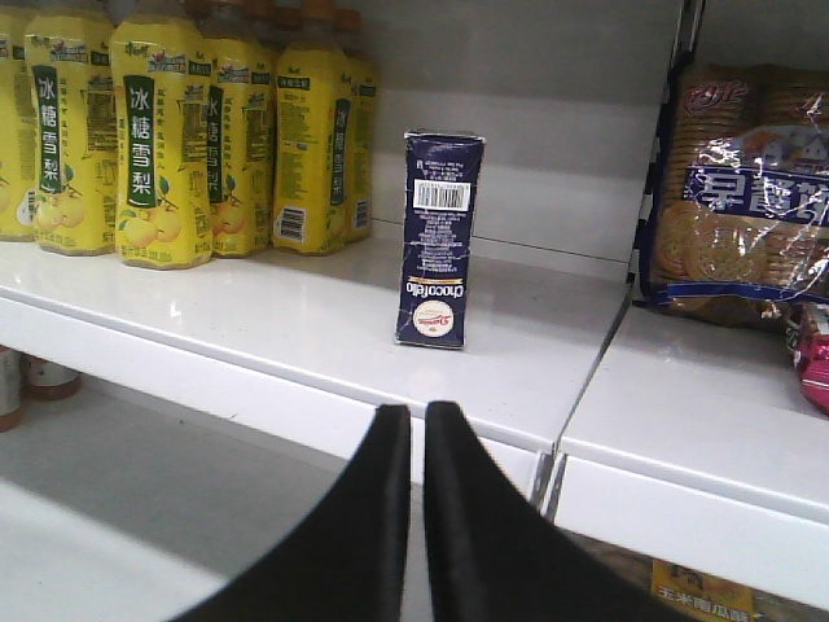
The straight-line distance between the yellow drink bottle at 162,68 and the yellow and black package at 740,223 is 41 centimetres.
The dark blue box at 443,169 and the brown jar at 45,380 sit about 71 centimetres from each other.
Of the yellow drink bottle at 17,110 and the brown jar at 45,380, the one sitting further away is the brown jar.
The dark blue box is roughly 4 centimetres across.
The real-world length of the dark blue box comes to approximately 12 centimetres.
